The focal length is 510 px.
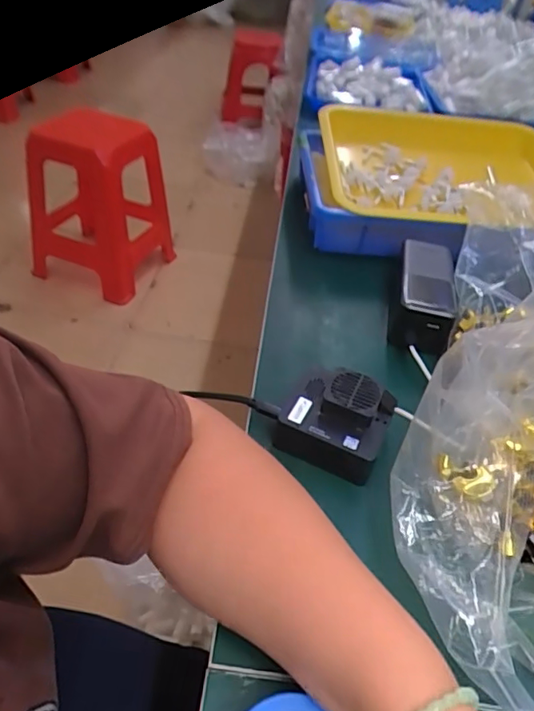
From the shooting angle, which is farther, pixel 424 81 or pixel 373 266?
pixel 424 81

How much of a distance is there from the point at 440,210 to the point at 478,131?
206 millimetres

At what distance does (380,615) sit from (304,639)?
0.04 metres

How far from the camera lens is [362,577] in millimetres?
256

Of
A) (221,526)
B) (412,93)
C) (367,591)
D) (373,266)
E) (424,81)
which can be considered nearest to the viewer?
(367,591)

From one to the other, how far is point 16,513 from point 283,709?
0.528 ft

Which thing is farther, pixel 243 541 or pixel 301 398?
pixel 301 398

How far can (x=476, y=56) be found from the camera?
1.03m

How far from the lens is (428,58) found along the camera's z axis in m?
1.17

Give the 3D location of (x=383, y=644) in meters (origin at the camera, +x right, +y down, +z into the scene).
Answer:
(0.050, 0.124, 0.221)

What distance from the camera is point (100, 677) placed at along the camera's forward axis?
0.51 m

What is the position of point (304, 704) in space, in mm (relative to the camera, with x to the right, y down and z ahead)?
(19, 173, 255)

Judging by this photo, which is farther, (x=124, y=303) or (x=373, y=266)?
(x=124, y=303)

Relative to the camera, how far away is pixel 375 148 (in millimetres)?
695

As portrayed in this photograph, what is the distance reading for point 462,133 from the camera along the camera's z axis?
2.348ft

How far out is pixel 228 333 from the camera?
1584 millimetres

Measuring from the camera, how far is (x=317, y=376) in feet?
1.38

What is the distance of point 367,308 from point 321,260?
4.15 inches

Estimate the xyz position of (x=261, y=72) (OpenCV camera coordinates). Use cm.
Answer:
(-2.5, -138.6, 251.3)

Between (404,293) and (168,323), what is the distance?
123.0 cm

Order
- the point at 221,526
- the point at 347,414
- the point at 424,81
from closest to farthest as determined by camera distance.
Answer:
the point at 221,526 < the point at 347,414 < the point at 424,81

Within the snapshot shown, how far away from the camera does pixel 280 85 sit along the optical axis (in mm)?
2326

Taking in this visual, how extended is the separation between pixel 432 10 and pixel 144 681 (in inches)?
72.76
